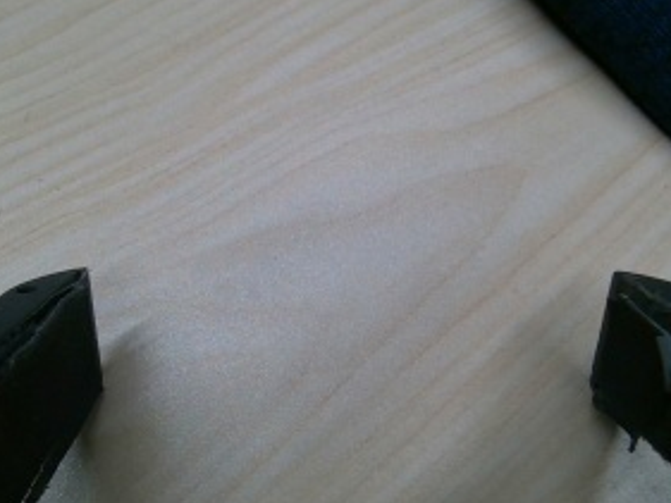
please estimate depth for the spot at (x=156, y=96)
(Unit: cm) No need to be exact. About 13 centimetres.
Please tell me whether the spot at (x=79, y=101) or the spot at (x=230, y=415) is farther from the camera. The spot at (x=79, y=101).
Where along the depth axis is the spot at (x=574, y=497), counting from the camera (cm)? No need to be exact. About 10 centimetres.
The spot at (x=495, y=244) from the spot at (x=79, y=101), distance (cm)? No need to be exact. About 11 centimetres.
How far off is the spot at (x=495, y=244) from whoever took this picture (cm)? No need to be exact. About 12 centimetres.
what depth is the spot at (x=108, y=151) at
(Unit: cm) No need to be exact. About 12 centimetres.
